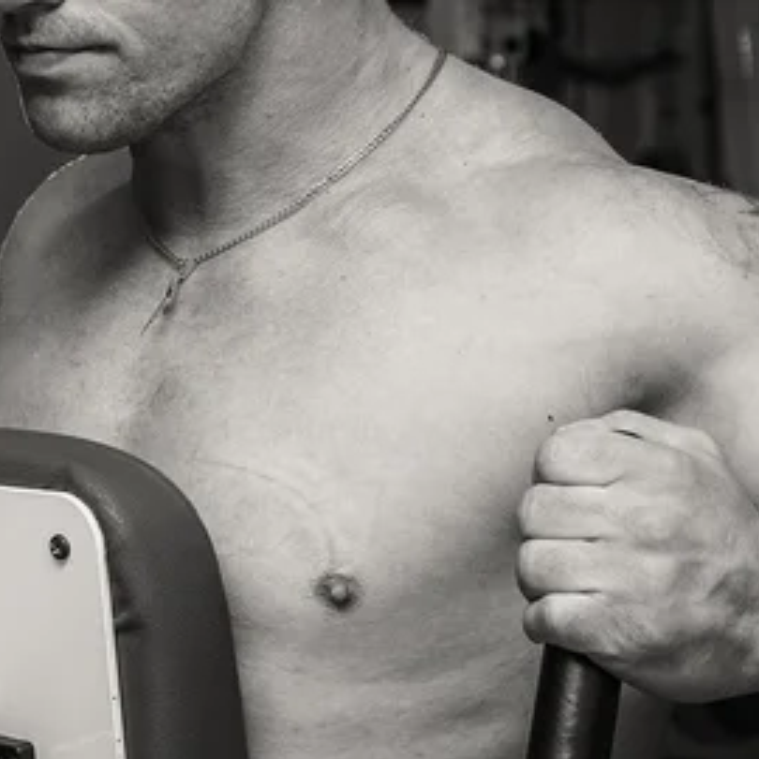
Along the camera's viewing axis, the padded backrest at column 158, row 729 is 1.4 meters out.
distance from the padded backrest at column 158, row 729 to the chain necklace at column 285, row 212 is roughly 0.3 meters
